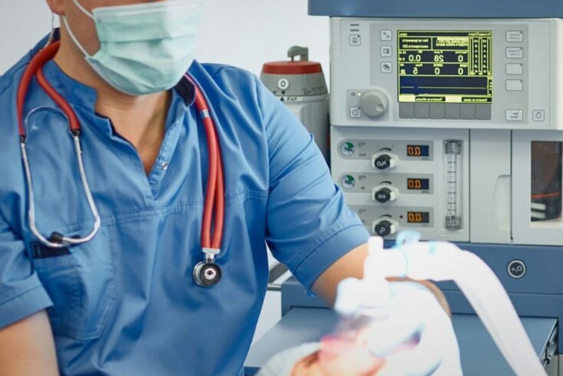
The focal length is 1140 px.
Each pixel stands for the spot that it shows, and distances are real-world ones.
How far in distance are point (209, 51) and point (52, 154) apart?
154 centimetres

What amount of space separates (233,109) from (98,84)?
0.71ft

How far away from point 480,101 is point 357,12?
0.97ft

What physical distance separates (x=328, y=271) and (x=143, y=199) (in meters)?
0.31

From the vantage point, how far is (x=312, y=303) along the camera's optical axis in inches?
91.7

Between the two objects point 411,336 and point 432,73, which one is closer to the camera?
point 411,336

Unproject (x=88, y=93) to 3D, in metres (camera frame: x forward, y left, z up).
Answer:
(1.66, 0.28, 0.14)

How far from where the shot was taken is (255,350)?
2003 millimetres

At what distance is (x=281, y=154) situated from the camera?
5.86 feet

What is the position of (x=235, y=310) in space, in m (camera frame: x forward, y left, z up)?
(1.70, 0.07, -0.18)

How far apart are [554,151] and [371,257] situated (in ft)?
2.72

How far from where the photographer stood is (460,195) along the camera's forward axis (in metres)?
2.27

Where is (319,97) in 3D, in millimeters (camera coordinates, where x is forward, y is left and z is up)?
(2397, -80, 191)

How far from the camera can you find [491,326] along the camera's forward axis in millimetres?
1512

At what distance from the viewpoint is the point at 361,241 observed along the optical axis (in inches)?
69.5

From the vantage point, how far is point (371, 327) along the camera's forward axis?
4.32 ft

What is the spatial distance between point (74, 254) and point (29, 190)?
0.35 ft

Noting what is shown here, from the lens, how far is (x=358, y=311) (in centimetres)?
135

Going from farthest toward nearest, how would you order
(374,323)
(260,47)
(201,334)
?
(260,47), (201,334), (374,323)

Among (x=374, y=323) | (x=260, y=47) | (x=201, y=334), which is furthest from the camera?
(x=260, y=47)

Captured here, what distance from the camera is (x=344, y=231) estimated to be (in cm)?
176

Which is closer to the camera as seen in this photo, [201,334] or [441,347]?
[441,347]

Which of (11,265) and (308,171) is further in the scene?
(308,171)
